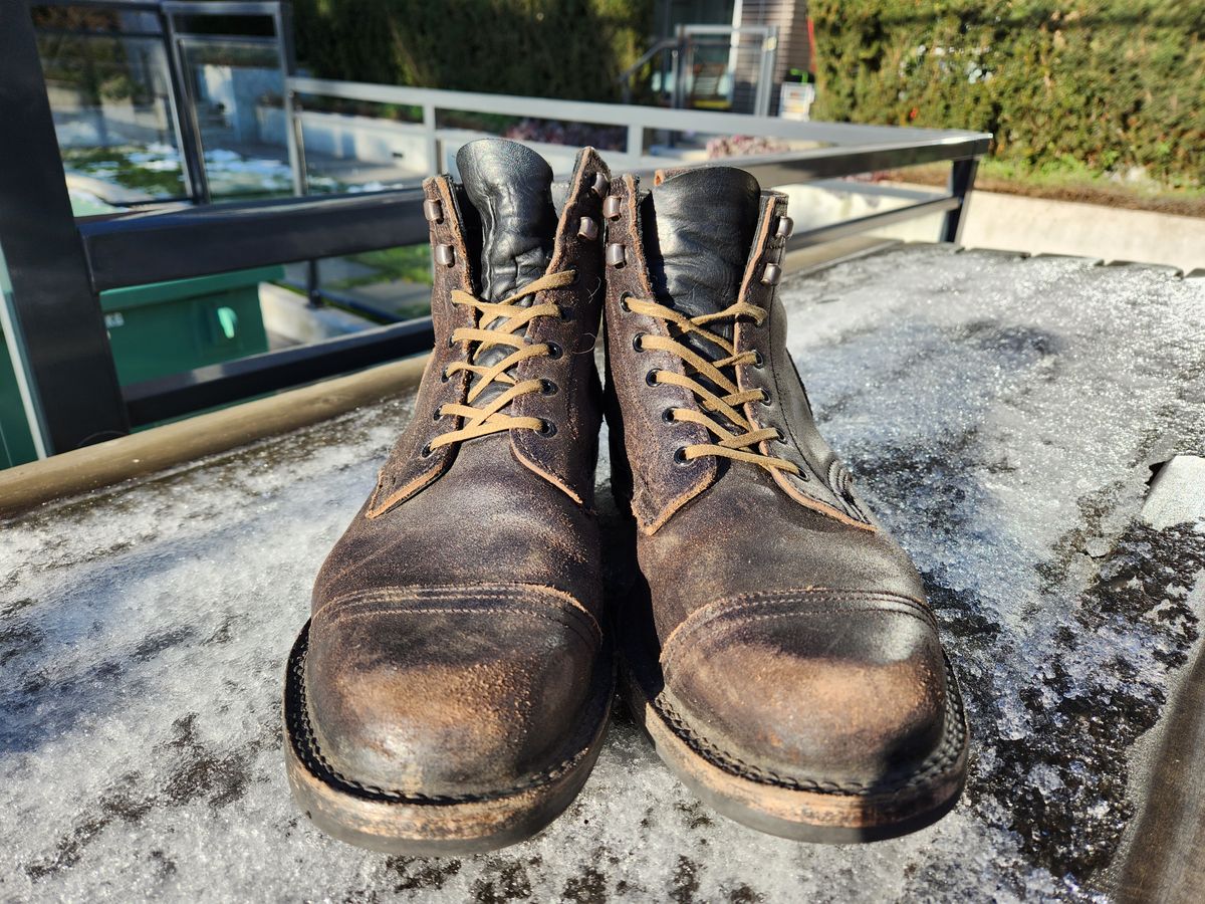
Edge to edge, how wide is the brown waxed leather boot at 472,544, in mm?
I'd put it at 96 millimetres.
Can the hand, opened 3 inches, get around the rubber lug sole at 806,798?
no
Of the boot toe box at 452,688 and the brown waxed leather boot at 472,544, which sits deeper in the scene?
The brown waxed leather boot sits farther back.
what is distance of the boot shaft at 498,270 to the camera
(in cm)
46.8 centimetres from the camera.
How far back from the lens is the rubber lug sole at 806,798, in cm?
About 31.3 centimetres.
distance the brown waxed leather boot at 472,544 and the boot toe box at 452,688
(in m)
I'd say 0.070 metres.
